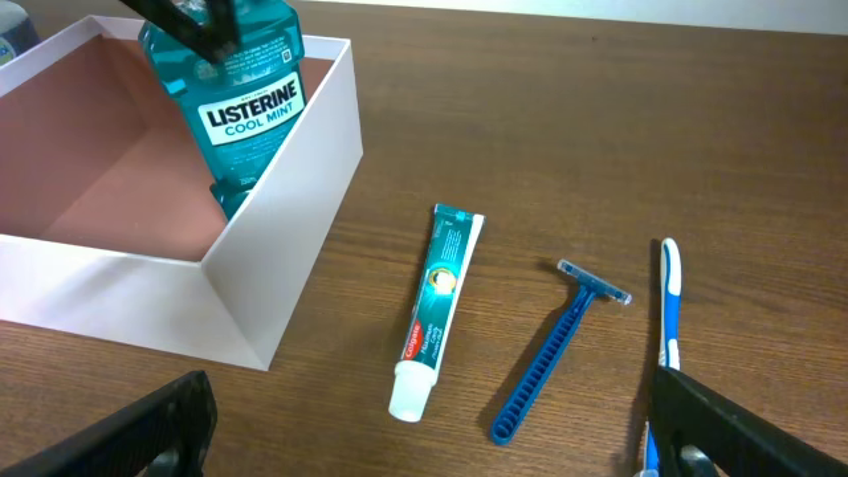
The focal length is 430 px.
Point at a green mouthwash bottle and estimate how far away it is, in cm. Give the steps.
Position in the image: (240, 97)
Edges: (186, 120), (299, 66)
Size in the image = √((299 - 186)² + (120 - 66)²) = 125 px
Physical size ≈ 6.6 cm
Depth = focal length × physical size / size in the image = 430 × 6.6 / 125 = 22.7 cm
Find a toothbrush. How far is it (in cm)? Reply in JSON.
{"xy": [669, 260], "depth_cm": 26.5}
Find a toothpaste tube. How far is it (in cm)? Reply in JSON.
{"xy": [457, 225], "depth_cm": 28.3}
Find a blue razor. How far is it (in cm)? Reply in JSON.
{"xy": [596, 286], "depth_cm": 25.2}
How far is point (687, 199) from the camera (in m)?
0.319
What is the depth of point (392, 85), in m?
0.426
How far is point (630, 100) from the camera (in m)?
0.412
